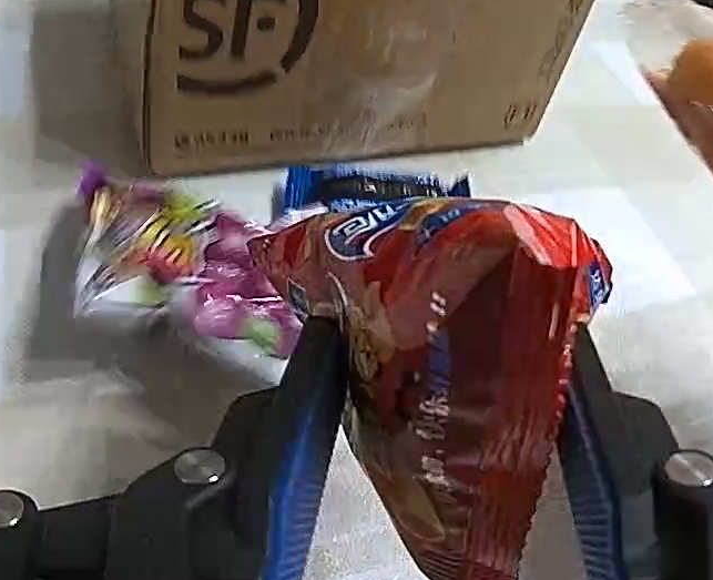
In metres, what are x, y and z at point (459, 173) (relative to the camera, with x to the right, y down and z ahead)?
(0.056, -0.063, 0.363)

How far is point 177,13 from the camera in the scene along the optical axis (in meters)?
0.25

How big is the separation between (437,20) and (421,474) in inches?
9.50

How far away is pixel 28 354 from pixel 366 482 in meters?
0.13

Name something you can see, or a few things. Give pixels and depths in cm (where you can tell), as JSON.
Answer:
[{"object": "blue packet", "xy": [356, 189]}, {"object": "red snack bag", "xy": [467, 355], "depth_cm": 9.5}, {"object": "open SF cardboard box", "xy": [345, 56], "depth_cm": 29.2}, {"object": "purple candy bag", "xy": [167, 266], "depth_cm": 23.7}]

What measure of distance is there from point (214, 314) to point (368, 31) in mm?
144

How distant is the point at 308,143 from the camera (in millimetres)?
322

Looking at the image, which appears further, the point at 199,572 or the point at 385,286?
the point at 385,286

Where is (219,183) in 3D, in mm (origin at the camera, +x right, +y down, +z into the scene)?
(-66, -49, 319)

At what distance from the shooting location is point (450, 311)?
0.10 meters

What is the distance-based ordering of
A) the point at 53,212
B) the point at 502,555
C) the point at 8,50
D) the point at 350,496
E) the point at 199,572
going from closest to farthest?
1. the point at 199,572
2. the point at 502,555
3. the point at 350,496
4. the point at 53,212
5. the point at 8,50

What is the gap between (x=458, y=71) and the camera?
32.2 cm

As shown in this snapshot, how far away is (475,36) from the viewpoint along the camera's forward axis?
30.9cm

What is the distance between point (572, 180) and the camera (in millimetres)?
380

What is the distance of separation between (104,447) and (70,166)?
14.6 centimetres

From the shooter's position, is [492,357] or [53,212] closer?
[492,357]

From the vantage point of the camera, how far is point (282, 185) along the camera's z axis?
1.067 ft

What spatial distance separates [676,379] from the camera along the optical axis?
294mm
